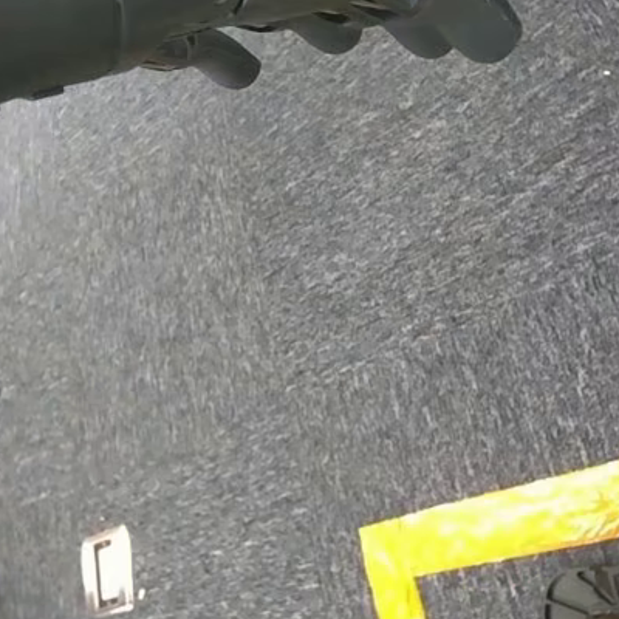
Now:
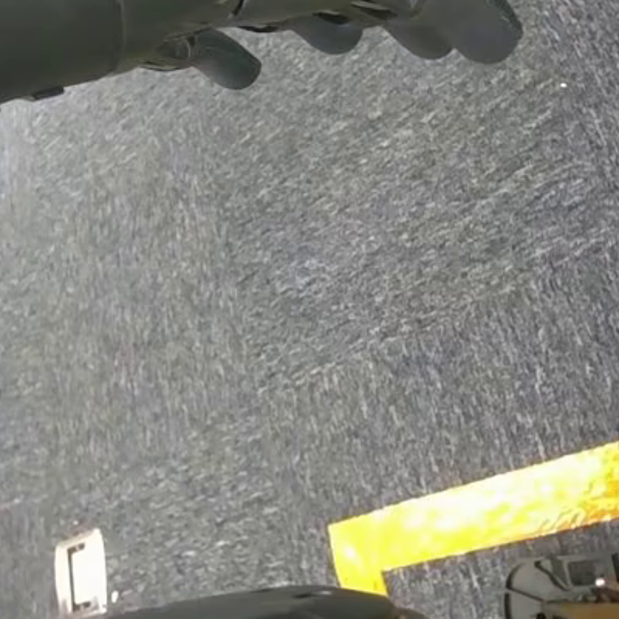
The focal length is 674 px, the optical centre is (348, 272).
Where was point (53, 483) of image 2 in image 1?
[79, 478]
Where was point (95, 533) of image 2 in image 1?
[121, 529]
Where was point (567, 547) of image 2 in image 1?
[611, 557]
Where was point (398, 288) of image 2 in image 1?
[431, 285]
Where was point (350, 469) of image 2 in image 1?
[381, 471]
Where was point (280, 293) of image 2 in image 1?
[309, 288]
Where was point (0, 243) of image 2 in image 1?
[25, 237]
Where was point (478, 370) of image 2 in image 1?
[516, 371]
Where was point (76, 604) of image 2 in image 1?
[103, 600]
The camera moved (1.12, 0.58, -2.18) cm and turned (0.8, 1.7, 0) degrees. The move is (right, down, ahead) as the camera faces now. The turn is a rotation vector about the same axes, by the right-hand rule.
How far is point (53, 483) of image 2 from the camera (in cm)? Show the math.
Match in image 1: (79, 478)
Lens distortion: small
Without the rotation = (79, 478) rotated by (-0.8, -1.7, 0) degrees = (54, 491)
Shift in y = 491 - 483 = 8 px, too small to triangulate
Depth ≈ 108.5 cm
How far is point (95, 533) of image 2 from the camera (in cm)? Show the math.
Match in image 1: (121, 529)
Lens distortion: small
Without the rotation = (121, 529) rotated by (-0.8, -1.7, 0) degrees = (97, 543)
Shift in y = 543 - 533 = 10 px
Pixels from centre = 543 - 272 = 271 px
Depth = (focal length * move down - pixels from centre * move ahead) / shift = (674 * 0.58 - 271 * (-2.18)) / 10 = (390.92 - (-590.78)) / 10 = 981.7 / 10 = 98.2 cm
